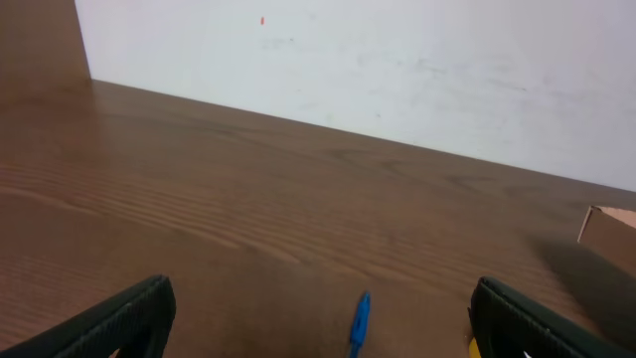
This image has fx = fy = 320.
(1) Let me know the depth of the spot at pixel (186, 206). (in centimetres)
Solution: 37.6 centimetres.
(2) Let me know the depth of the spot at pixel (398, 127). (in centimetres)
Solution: 60.8 centimetres.
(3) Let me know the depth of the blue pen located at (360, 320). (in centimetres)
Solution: 27.4 centimetres.
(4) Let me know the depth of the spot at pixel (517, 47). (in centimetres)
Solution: 51.1 centimetres.
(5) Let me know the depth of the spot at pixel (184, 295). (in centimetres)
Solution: 27.8 centimetres.
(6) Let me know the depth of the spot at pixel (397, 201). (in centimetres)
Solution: 44.9 centimetres.
